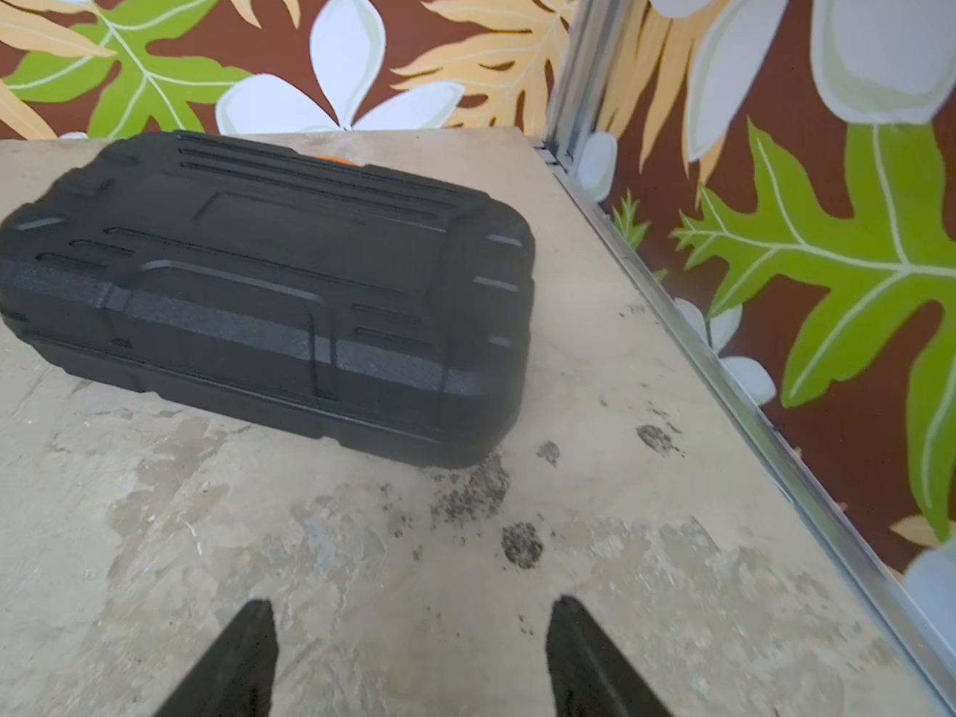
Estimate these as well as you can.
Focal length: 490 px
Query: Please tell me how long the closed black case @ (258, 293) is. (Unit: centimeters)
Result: 24.1 cm
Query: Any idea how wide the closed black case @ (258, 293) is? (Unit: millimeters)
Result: 143 mm
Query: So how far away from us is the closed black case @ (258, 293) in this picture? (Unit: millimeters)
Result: 201 mm
